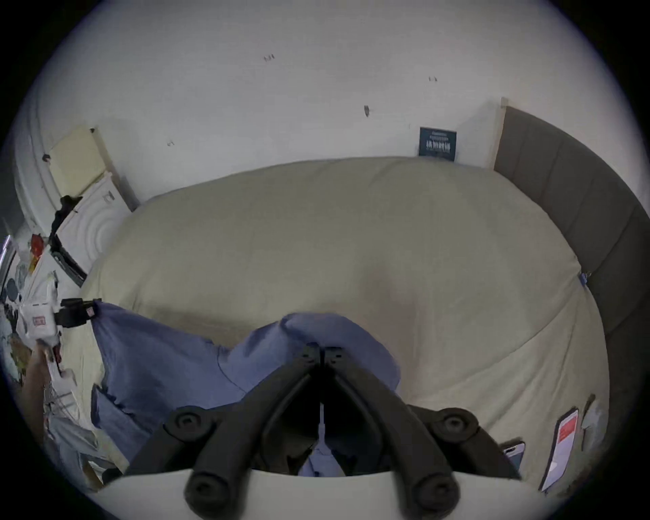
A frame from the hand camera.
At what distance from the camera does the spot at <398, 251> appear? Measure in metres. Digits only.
0.330
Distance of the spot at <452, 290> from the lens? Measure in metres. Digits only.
0.261
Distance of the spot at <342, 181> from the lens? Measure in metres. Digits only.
0.541
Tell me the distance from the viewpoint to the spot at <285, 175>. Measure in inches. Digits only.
25.2
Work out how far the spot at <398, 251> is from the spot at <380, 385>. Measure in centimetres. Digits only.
29.5
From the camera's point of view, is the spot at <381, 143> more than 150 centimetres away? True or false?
false
